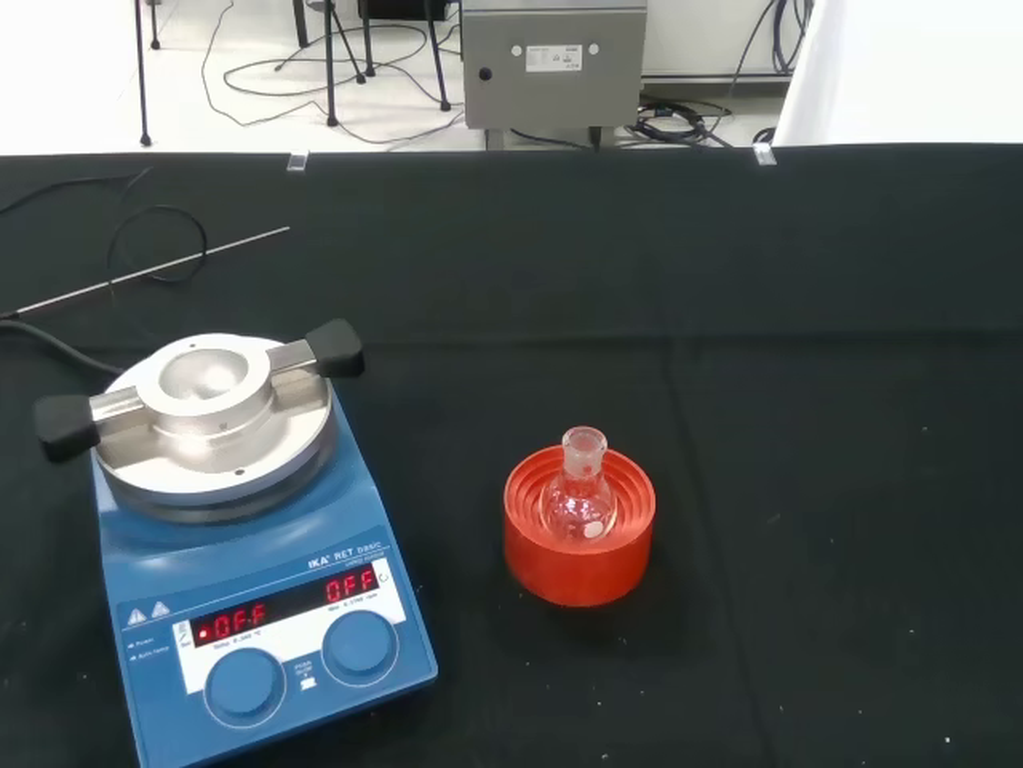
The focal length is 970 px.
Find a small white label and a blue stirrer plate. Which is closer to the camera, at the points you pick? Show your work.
Small white label: at (561, 58), depth ≈ 229.0 cm
Blue stirrer plate: at (240, 544), depth ≈ 57.4 cm
Compare the depths: 57.4 < 229.0
Answer: blue stirrer plate
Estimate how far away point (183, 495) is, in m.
0.559
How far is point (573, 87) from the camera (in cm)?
233.4
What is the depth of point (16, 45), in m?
3.074
